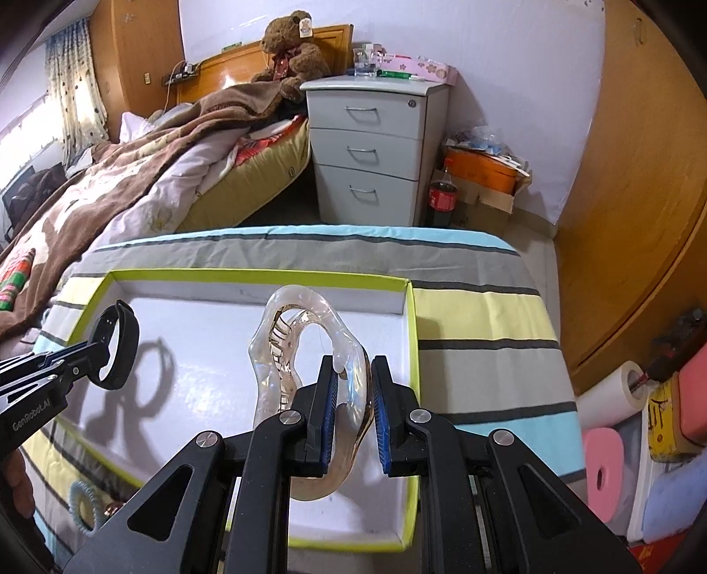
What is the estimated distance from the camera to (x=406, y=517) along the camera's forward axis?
0.088m

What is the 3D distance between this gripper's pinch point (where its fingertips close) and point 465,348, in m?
0.088

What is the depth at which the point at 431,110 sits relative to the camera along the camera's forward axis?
0.654 meters

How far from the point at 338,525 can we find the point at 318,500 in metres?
0.018

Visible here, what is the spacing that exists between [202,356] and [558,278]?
3.920 feet

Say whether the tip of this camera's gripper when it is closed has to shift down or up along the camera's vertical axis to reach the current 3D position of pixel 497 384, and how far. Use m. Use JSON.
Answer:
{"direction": "down", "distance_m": 0.021}

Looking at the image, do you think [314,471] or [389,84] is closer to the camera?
[314,471]

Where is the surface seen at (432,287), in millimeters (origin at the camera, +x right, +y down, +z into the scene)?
(63, -8, 207)

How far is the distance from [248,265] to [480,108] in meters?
1.152

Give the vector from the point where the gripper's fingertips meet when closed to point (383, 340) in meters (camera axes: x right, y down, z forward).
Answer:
(0.020, -0.008, 0.048)

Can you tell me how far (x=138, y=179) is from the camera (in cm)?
58.3

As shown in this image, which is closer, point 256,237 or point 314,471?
point 314,471

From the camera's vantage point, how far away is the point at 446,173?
0.861 meters

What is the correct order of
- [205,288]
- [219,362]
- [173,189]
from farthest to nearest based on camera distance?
[173,189], [205,288], [219,362]

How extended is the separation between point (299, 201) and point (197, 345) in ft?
3.396

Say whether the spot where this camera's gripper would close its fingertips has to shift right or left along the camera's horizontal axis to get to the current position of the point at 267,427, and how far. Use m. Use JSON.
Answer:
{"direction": "left", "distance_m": 0.025}

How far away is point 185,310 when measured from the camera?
0.195 meters

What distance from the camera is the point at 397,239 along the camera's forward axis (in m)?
0.243

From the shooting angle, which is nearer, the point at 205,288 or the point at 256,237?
the point at 205,288

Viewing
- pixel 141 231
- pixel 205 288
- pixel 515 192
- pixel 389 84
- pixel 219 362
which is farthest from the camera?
pixel 515 192

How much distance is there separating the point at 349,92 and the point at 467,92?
1.841ft

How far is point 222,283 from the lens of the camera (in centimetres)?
18.7

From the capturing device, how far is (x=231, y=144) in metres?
0.688

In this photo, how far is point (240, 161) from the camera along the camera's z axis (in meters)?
0.690

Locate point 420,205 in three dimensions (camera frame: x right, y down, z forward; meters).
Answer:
(0.245, -0.322, 0.903)

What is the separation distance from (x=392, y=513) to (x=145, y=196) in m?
0.694

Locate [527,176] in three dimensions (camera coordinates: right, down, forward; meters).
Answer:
(0.642, -0.439, 0.771)
